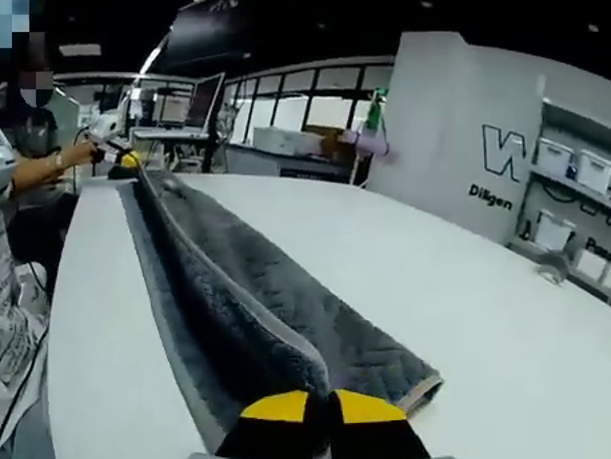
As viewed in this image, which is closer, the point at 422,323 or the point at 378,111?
the point at 422,323

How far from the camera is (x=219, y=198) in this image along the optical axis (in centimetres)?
62.8

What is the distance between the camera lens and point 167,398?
0.458 feet

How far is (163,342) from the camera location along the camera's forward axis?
7.31 inches

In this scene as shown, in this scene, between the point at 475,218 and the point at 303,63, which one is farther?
the point at 303,63

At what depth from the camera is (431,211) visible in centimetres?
263.7

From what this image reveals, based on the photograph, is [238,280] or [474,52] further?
[474,52]

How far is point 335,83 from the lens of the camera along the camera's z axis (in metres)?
4.19

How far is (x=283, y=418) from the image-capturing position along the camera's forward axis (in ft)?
0.25

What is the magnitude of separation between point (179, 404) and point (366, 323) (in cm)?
17.6

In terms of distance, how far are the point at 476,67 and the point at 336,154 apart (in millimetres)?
1850

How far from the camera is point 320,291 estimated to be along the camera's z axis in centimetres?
29.4

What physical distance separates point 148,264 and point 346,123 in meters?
4.21

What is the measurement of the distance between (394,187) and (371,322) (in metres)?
2.77

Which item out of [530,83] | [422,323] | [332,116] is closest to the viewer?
[422,323]

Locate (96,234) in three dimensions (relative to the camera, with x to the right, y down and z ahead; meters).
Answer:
(-0.309, -0.002, 0.332)

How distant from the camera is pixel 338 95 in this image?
13.684ft

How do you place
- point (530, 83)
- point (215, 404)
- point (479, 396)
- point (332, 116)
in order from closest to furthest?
point (215, 404) → point (479, 396) → point (530, 83) → point (332, 116)

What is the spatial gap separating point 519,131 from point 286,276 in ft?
9.26

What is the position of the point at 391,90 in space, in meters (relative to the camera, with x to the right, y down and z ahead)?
(0.924, -1.579, 2.762)

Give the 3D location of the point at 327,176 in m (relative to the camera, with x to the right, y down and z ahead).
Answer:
(0.222, -0.546, 2.868)

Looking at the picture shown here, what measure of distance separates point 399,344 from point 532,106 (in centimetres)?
294.2

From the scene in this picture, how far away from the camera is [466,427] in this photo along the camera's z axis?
14.4 cm
